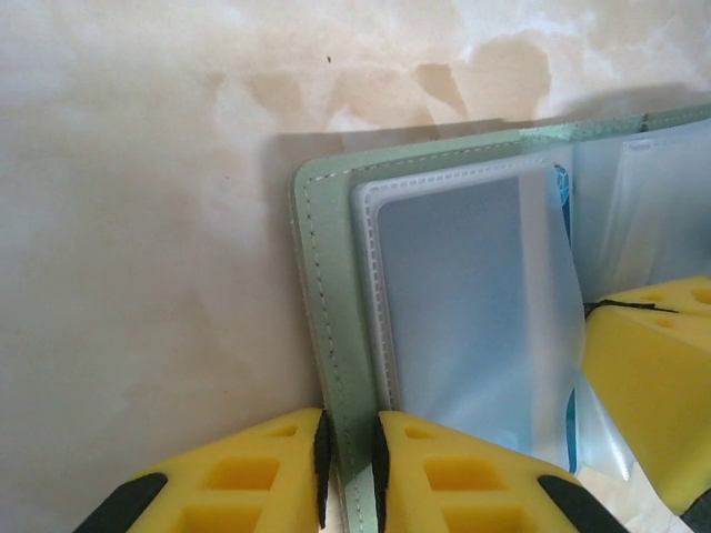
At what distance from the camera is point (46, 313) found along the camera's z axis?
0.226ft

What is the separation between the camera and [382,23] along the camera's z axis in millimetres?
87

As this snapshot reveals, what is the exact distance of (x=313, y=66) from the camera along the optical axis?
8.2 cm

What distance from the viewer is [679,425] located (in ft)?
0.28

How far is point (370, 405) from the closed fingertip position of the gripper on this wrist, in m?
0.007

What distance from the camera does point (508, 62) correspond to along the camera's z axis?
0.10m

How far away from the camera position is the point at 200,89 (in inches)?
2.91

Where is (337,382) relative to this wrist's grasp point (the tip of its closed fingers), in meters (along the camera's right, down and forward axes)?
(-0.003, -0.012, -0.005)

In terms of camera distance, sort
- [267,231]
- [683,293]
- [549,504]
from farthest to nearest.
[683,293]
[267,231]
[549,504]

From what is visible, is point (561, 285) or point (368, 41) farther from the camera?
point (561, 285)

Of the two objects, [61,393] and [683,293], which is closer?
[61,393]

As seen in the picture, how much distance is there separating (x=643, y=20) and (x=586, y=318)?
0.09 m

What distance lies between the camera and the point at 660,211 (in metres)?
0.12

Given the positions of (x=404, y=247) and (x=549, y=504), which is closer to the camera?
(x=549, y=504)

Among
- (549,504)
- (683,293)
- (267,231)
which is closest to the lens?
(549,504)

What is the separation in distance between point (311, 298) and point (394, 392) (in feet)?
0.09

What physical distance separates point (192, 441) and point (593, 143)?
0.12m

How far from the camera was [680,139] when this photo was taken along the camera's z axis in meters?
0.11

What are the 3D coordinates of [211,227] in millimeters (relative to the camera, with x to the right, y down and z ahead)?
(-24, -8, 78)

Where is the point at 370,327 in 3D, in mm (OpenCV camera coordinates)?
(5, 12, 89)

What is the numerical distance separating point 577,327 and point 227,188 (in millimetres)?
93

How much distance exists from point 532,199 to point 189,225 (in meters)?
0.07

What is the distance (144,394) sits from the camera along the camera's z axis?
7.7cm

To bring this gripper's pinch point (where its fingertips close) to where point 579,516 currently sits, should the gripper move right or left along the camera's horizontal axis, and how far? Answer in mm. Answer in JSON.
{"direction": "right", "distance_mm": 28}

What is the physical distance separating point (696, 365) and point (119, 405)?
10.7 cm

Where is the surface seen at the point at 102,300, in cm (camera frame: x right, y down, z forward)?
(-4.1, 0.5, 7.2)

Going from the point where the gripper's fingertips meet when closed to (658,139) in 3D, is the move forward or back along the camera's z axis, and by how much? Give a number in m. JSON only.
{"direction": "forward", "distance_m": 0.018}
